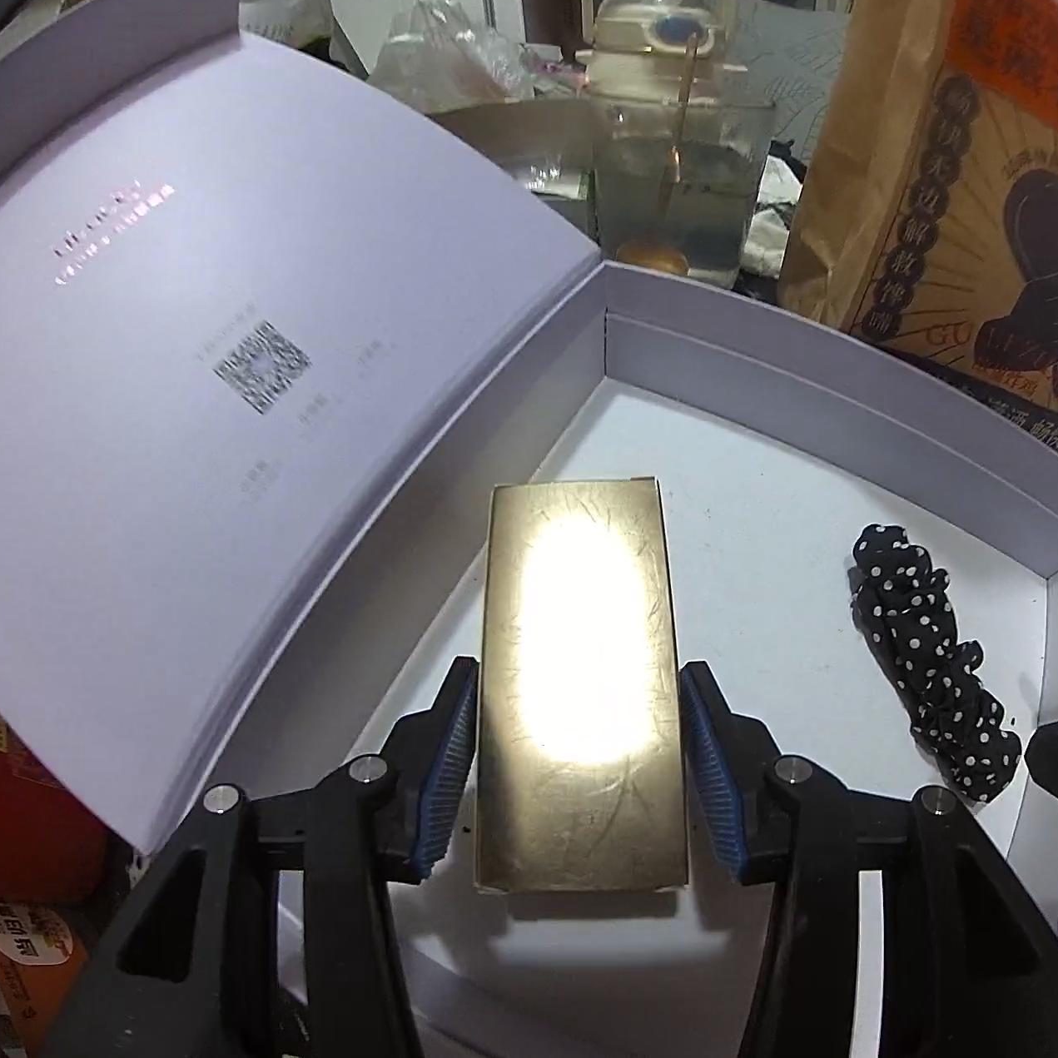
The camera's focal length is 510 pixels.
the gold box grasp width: 4.3 centimeters
